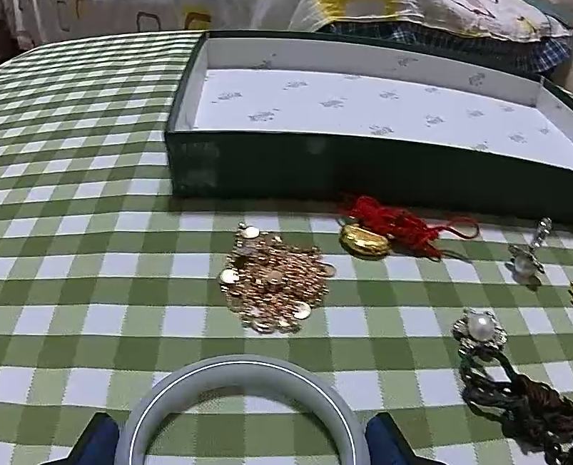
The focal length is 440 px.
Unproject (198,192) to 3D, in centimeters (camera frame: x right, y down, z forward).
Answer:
(-4.1, -2.0, 20.6)

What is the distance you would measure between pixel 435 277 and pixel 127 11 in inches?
38.46

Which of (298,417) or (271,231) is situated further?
(271,231)

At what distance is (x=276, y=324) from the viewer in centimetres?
15.2

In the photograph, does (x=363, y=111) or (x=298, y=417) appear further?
(x=363, y=111)

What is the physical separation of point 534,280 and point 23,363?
0.22 m

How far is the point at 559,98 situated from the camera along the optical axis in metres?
0.36

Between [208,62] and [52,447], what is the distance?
13.10 inches

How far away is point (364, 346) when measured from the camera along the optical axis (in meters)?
0.15

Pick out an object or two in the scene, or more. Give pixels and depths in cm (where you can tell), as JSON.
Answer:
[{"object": "dark cord pendant", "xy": [539, 421]}, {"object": "red-tasselled gold charm", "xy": [379, 232], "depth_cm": 19.2}, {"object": "gold coin chain", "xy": [275, 282]}, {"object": "ring", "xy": [526, 259]}]

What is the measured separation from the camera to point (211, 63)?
0.36 m

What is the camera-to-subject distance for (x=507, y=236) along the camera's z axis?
0.692 ft

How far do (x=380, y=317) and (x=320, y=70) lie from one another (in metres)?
0.28

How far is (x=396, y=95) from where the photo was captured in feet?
1.14

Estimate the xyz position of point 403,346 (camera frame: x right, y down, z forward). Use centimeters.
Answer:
(4.2, 3.9, 15.0)

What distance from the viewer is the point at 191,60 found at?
0.925 feet

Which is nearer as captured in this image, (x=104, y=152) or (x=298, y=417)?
(x=298, y=417)

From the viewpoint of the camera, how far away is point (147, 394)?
118 millimetres
